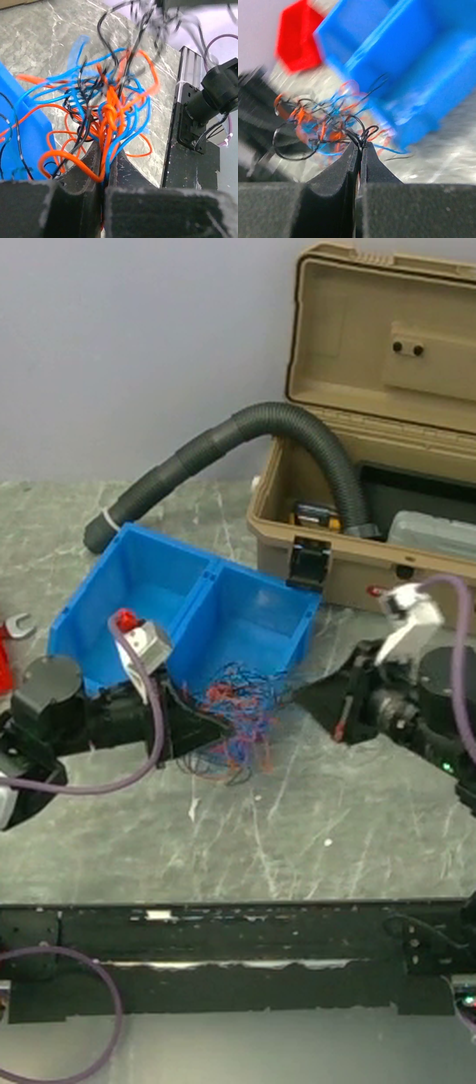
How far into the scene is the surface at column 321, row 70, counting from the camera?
Depth: 0.591 m.
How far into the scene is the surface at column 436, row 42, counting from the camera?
Depth: 0.407 m.
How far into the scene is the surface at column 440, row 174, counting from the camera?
Depth: 0.341 m.
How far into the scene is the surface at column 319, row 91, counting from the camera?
Depth: 0.572 m.
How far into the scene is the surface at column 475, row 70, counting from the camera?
Depth: 0.308 m.
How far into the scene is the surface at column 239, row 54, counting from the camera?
Depth: 0.702 m.
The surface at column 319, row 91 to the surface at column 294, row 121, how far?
Approximately 0.331 m.
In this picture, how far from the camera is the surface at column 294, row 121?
Approximately 0.251 m.
